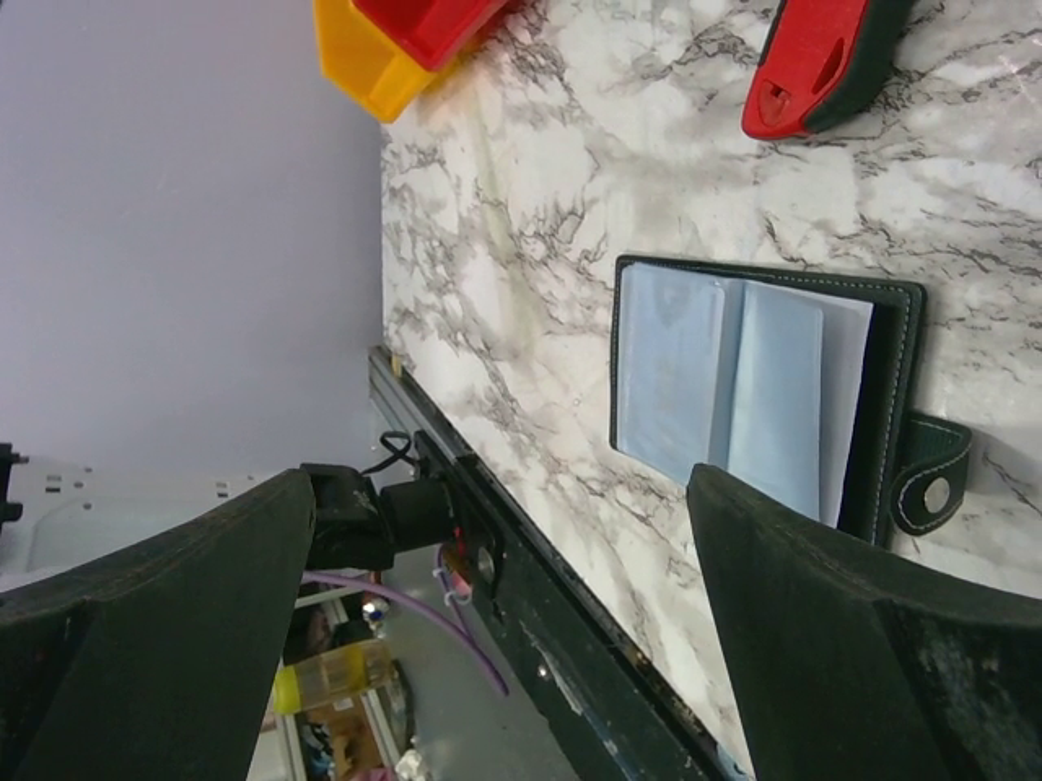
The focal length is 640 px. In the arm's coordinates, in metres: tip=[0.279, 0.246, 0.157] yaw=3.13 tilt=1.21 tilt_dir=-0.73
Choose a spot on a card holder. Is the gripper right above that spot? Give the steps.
Card holder: at (923, 443)
Going straight down, the gripper lands at: (853, 415)
Gap right in the picture ≈ 0.015 m
Gap up in the picture ≈ -0.007 m
Picture right, in the arm's axes = (cos(yaw), sin(yaw)) = (cos(3.13), sin(3.13)) = (-1.000, 0.012)
Picture up, in the arm's axes = (-sin(yaw), cos(yaw)) = (-0.012, -1.000)
Move = gap right × picture right + gap up × picture up = 0.015 × (-1.000, 0.012) + (-0.007) × (-0.012, -1.000) = (-0.015, 0.007) m
Goal = tip + move = (0.279, 0.246) + (-0.015, 0.007) = (0.264, 0.253) m
Length of the move = √((-0.015)² + 0.007²) = 0.017 m
Lined up (within 0.02 m)? 0.017 < 0.02, so yes
